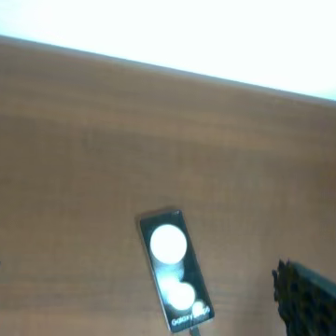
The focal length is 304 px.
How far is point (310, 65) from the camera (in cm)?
55.4
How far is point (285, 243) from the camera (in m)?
0.504
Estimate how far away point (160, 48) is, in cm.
53.3
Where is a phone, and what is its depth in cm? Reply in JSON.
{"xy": [175, 271], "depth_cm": 44.1}
